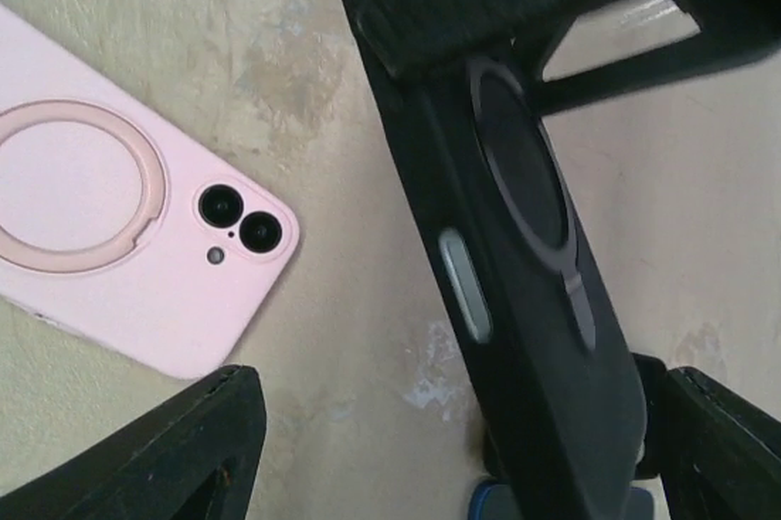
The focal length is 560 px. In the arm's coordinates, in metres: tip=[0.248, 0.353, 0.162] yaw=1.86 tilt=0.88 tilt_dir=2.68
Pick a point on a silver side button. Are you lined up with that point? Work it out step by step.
Silver side button: at (465, 284)
Spot straight below the gripper: (457, 396)
Offset right in the image ≈ -0.001 m
Offset up in the image ≈ 0.019 m
Image right, in the arm's axes = (cos(yaw), sin(yaw)) = (cos(1.86), sin(1.86)) = (-0.285, 0.958)
Image up, in the arm's axes = (-sin(yaw), cos(yaw)) = (-0.958, -0.285)
Move = offset right × image right + offset up × image up = -0.001 × (-0.285, 0.958) + 0.019 × (-0.958, -0.285) = (-0.018, -0.006) m
New position = tip + move = (0.248, 0.353) + (-0.018, -0.006) = (0.230, 0.347) m
Distance to move = √((-0.018)² + (-0.006)²) = 0.019 m
Lined up (within 0.02 m)? 0.019 < 0.02, so yes
